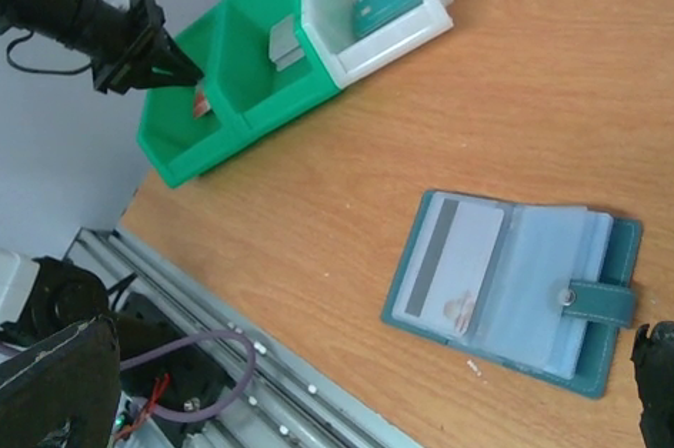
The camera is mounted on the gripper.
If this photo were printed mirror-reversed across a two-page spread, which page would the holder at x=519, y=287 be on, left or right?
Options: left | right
left
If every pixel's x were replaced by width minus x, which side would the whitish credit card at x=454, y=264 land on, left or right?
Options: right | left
left
